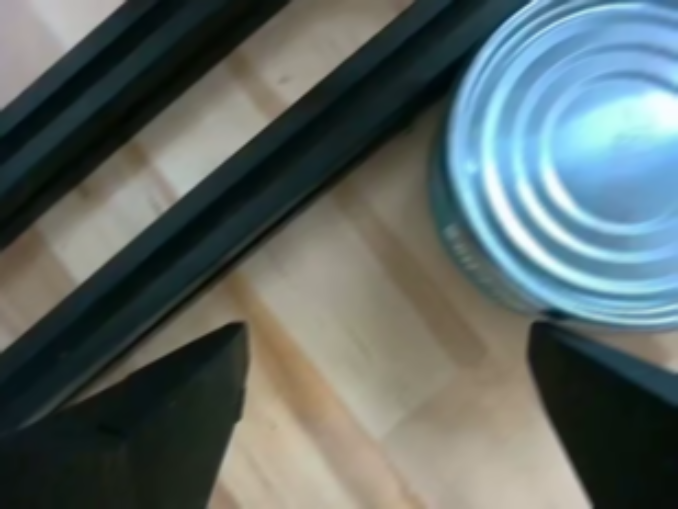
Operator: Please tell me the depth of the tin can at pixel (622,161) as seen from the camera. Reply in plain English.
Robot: I'd estimate 100 mm.
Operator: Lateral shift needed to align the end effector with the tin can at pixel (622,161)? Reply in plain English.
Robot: Best guess: 50 mm to the right.
